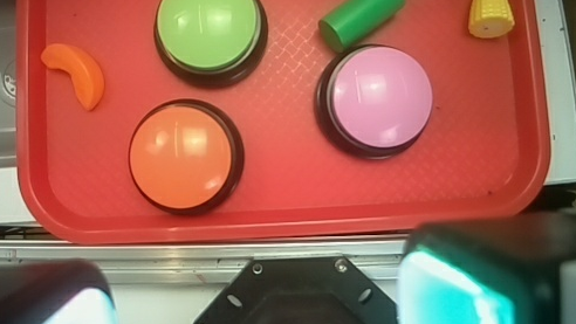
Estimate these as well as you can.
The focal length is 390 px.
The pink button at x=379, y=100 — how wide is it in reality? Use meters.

Something like 0.074 m.

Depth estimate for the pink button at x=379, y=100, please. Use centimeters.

The depth is 27.4 cm.

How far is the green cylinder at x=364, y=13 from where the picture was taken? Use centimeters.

Somewhere near 28.0 cm.

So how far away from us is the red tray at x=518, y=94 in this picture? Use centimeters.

30.2 cm.

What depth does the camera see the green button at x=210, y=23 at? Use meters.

Approximately 0.275 m.

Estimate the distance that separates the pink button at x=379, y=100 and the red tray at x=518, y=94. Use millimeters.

It comes to 126 mm.

